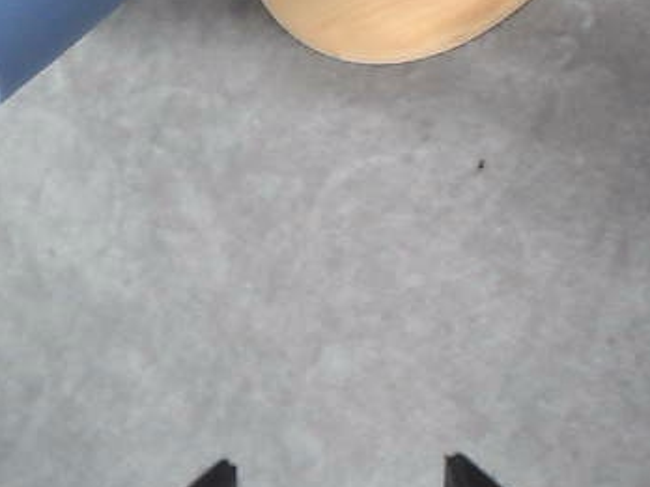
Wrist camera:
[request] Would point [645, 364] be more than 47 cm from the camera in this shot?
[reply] no
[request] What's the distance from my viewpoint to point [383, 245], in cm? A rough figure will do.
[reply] 31 cm
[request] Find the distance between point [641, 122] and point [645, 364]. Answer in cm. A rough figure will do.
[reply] 8 cm
